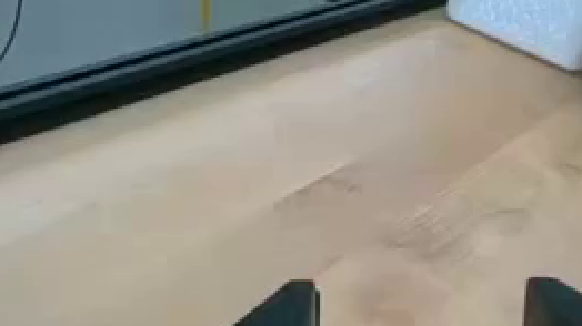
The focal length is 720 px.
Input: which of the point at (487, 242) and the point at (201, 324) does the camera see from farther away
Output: point at (487, 242)
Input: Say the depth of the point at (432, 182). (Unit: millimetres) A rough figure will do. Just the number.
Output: 384
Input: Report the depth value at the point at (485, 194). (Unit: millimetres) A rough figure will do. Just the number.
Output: 381
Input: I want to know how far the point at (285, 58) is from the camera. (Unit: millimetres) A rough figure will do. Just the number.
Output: 492
